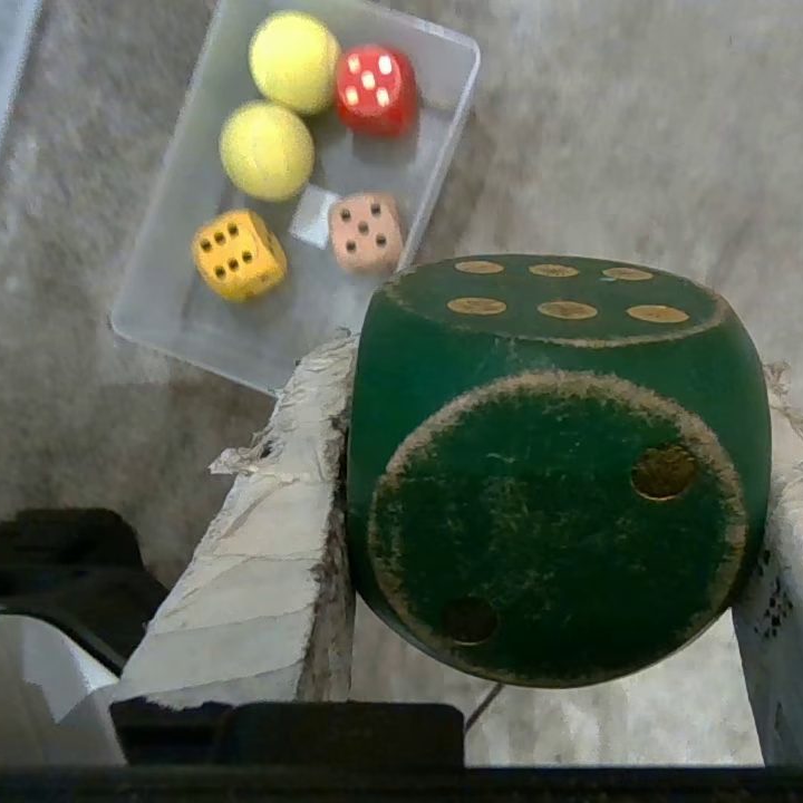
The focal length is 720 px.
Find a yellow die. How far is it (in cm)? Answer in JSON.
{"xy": [240, 258], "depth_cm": 51.0}
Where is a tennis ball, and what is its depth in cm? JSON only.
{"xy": [264, 143], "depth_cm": 49.9}
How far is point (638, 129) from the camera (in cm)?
54.2
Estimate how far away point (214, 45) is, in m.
0.492
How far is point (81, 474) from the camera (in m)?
0.582
